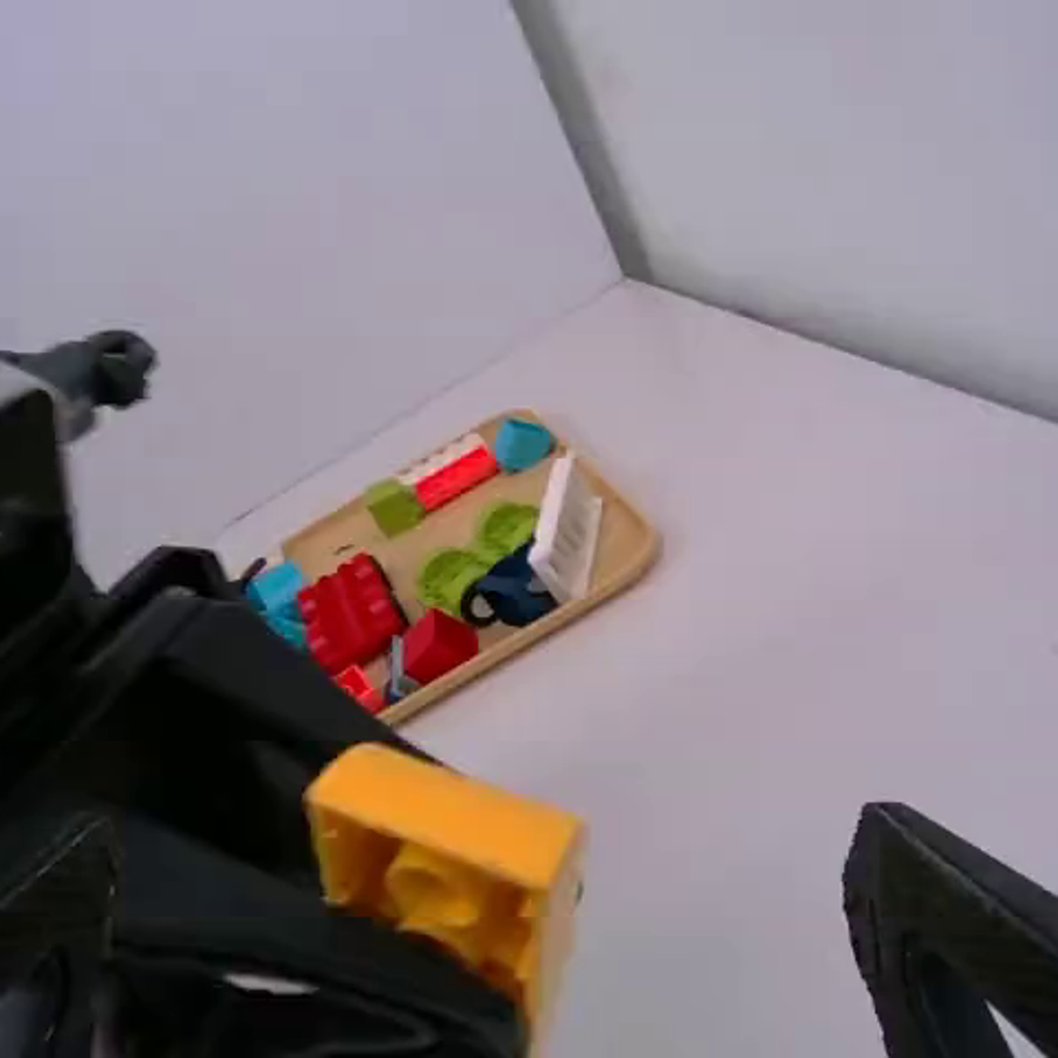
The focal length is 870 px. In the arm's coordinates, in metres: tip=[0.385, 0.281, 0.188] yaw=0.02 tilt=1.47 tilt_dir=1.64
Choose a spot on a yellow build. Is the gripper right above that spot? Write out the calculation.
Yellow build: at (457, 860)
Going straight down, the gripper lands at: (526, 909)
Gap right in the image ≈ -0.009 m
Gap up in the image ≈ 0.010 m
Image right, in the arm's axes = (cos(yaw), sin(yaw)) = (cos(0.02), sin(0.02)) = (1.000, 0.020)
Image up, in the arm's axes = (-sin(yaw), cos(yaw)) = (-0.020, 1.000)
Move = gap right * image right + gap up * image up = -0.009 * (1.000, 0.020) + 0.010 * (-0.020, 1.000) = (-0.009, 0.010) m
Goal = tip + move = (0.385, 0.281) + (-0.009, 0.010) = (0.376, 0.291) m
Distance to move = sqrt((-0.009)^2 + 0.010^2) = 0.013 m
Lined up (within 0.02 m)? 0.013 < 0.02, so yes
